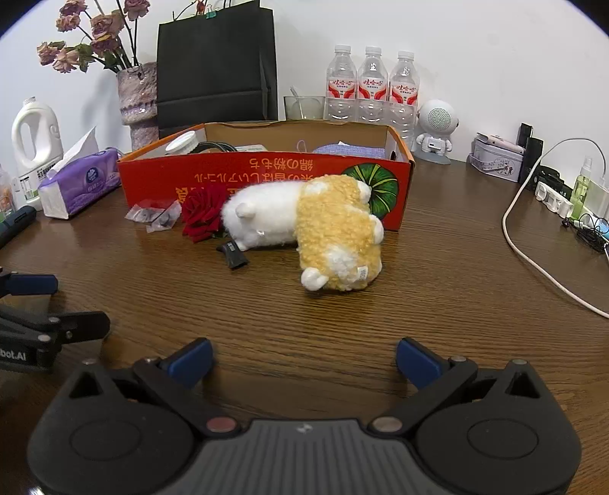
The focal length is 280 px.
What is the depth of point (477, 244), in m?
0.253
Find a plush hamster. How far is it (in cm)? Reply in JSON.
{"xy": [339, 236], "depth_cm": 17.0}
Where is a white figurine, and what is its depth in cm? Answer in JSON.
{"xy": [438, 121], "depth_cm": 44.9}
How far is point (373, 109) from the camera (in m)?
0.482
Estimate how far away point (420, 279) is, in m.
0.209
